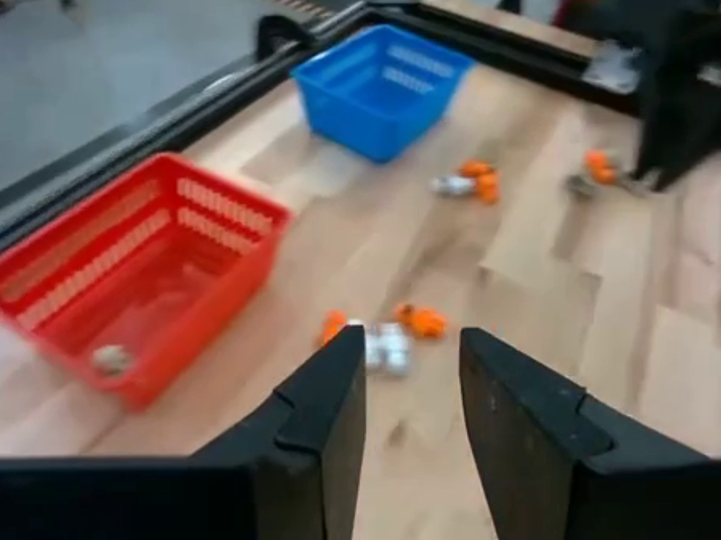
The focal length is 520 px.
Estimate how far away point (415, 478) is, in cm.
28.6
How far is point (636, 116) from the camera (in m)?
0.587
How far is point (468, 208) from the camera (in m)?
0.447
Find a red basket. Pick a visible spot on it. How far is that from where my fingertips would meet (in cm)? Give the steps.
Where the fingertips would meet: at (415, 349), depth ≈ 11.0 cm
Red basket: at (140, 272), depth ≈ 35.8 cm
Forward = object depth - fingertip depth = 35.8 - 11.0 = 24.8 cm
Right of the fingertips ≈ -16.7 cm
Down from the fingertips ≈ -1.0 cm
Straight-line distance = √(forward² + right² + down²) = √(24.8² + (-16.7)² + (-1.0)²) = 29.9 cm
